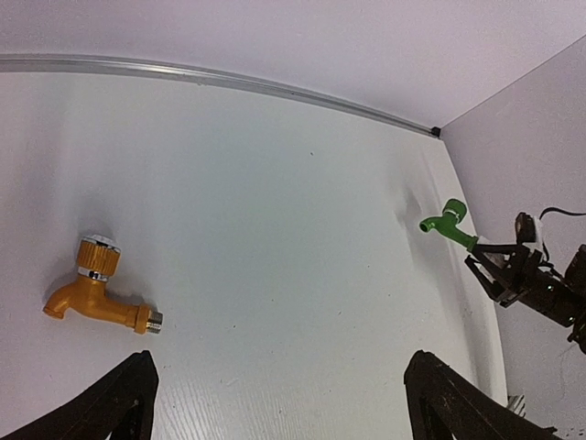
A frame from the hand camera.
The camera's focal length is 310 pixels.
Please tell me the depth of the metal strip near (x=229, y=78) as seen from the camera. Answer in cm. about 43.3 centimetres
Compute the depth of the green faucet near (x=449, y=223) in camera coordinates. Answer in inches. about 17.9 inches
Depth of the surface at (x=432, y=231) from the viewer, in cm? about 55.6 centimetres
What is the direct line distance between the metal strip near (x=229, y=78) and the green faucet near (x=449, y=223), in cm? about 41.1 centimetres
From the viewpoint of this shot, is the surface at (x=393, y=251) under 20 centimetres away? no
